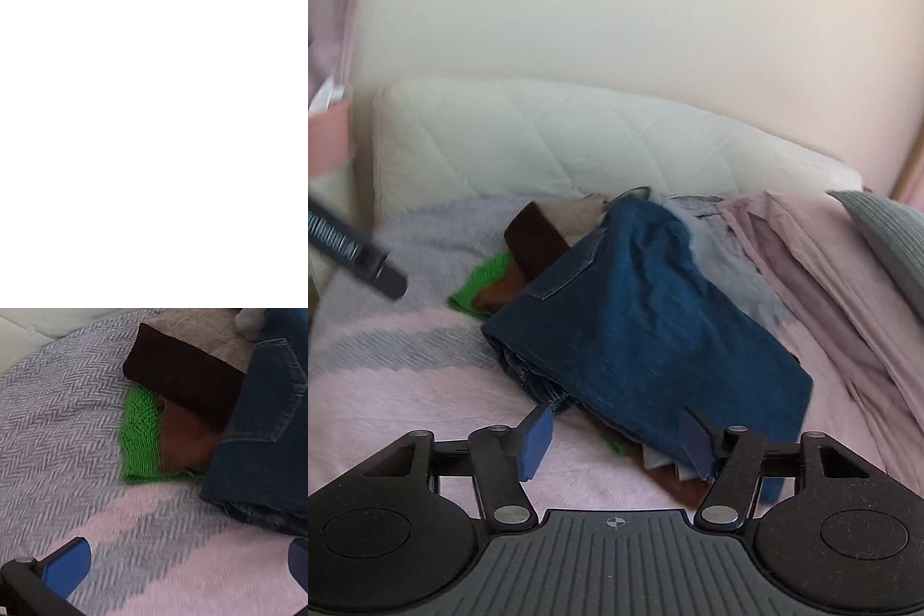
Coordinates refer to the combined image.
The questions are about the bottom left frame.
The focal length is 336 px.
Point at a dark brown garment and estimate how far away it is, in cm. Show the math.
Location: (182, 374)
Edges: (169, 400), (197, 347)
Apparent size = sqrt((197 - 169)**2 + (400 - 347)**2) = 60 px
Real size ~ 7.7 cm
Depth = focal length * real size / apparent size = 336 * 7.7 / 60 = 43.1 cm
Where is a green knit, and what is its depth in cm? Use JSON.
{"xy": [139, 441], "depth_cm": 39.4}
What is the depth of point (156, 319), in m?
0.435
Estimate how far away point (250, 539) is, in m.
0.361
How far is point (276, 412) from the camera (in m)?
0.310
